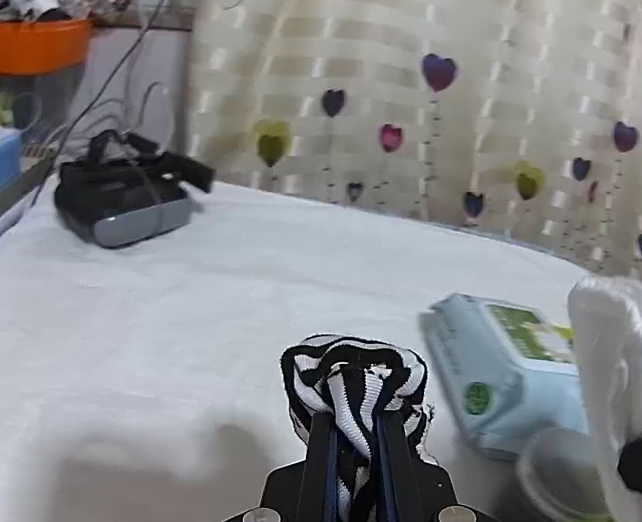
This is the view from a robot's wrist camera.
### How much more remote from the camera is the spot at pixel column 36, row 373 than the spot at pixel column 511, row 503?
4.5cm

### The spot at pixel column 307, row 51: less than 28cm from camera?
no

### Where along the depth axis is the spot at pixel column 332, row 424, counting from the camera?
10.6cm

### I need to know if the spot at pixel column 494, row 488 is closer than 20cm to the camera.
no

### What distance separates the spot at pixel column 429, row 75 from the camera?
74.1cm

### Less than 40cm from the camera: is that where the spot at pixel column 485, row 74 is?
no

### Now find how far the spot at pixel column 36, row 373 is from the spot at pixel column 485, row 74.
71.3cm

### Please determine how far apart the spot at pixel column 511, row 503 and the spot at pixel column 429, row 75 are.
68.4cm

